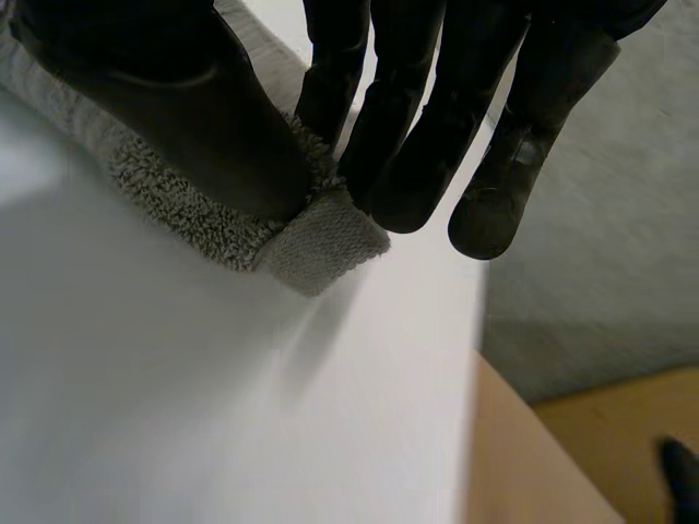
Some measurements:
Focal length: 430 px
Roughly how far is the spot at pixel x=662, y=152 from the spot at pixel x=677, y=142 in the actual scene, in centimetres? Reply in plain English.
The vector from the spot at pixel x=662, y=152 to the spot at pixel x=677, y=142 has a length of 1.9 centimetres.
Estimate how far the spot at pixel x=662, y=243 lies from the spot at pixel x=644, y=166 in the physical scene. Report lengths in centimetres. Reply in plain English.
The distance separating the spot at pixel x=644, y=166 and the spot at pixel x=662, y=243 is roughly 13.2 centimetres.
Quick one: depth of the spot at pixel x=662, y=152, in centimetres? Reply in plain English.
The estimated depth of the spot at pixel x=662, y=152 from the camera is 58.0 centimetres.
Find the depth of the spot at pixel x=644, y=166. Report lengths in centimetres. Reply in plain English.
The camera depth at the spot at pixel x=644, y=166 is 59.7 centimetres.
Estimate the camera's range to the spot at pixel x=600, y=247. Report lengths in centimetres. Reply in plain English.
As far as I can tell, the spot at pixel x=600, y=247 is 68.6 centimetres from the camera.
